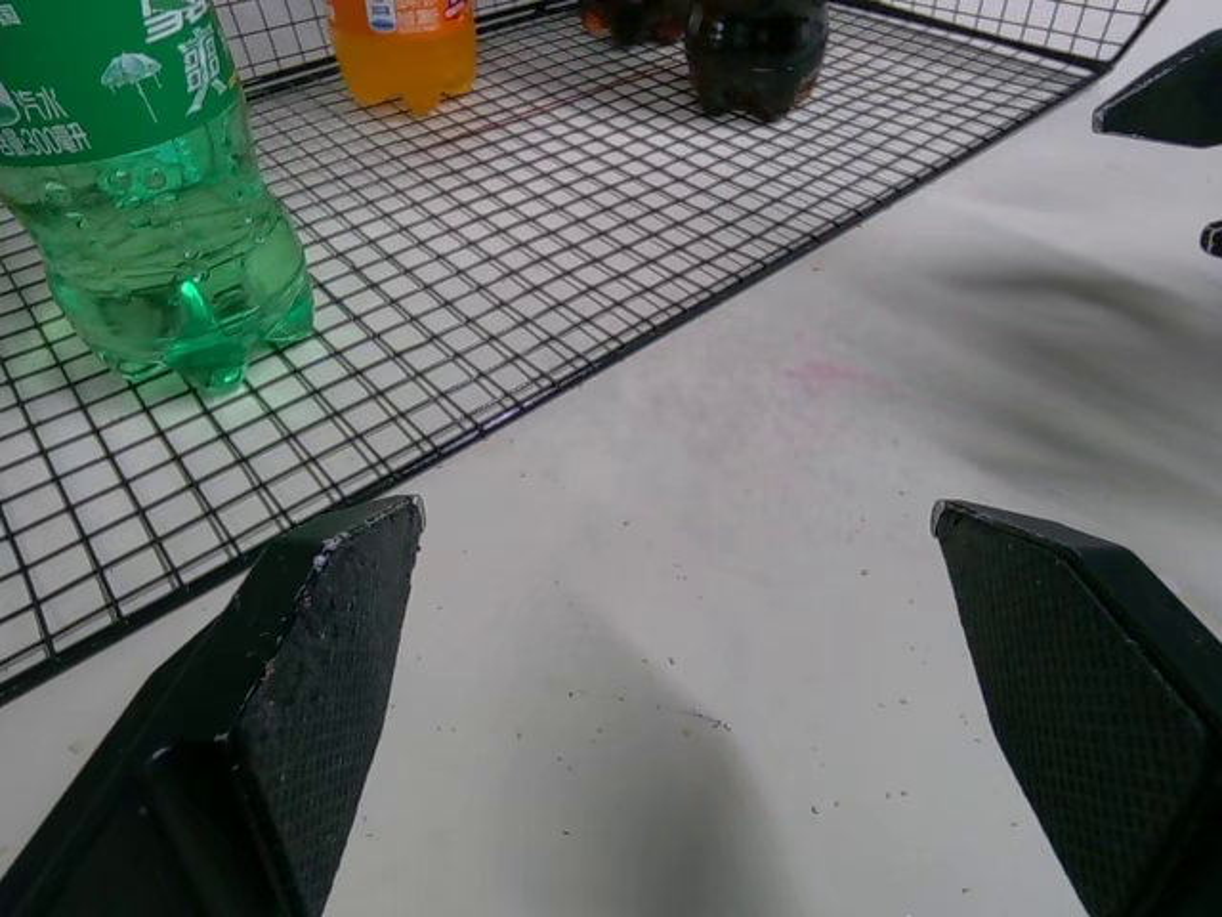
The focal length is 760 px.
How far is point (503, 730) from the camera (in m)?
0.139
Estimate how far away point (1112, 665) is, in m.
0.066
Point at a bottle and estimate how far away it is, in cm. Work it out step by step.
Position in the image: (401, 48)
Edge pixels: (338, 57), (474, 57)
Apparent span = 474 − 338 = 136 px
Real span ≈ 5.6 cm
Distance = focal length × real span / apparent span = 760 × 5.6 / 136 = 31.3 cm
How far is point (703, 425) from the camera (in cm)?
19.5
